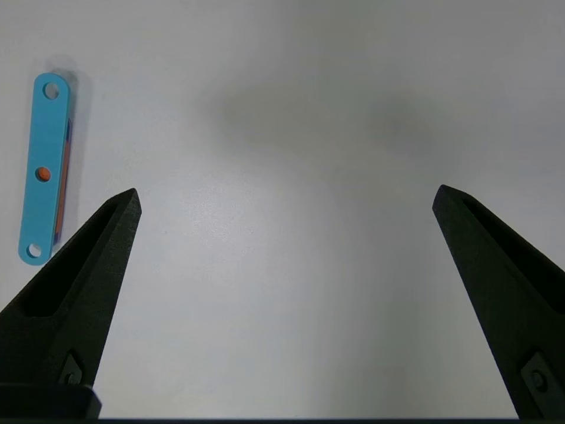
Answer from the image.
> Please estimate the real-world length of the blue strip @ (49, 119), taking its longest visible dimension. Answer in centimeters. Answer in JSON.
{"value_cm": 11.9}
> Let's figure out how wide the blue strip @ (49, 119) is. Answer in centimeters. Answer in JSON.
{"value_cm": 2.2}
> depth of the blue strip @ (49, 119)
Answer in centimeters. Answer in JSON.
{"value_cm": 22.6}
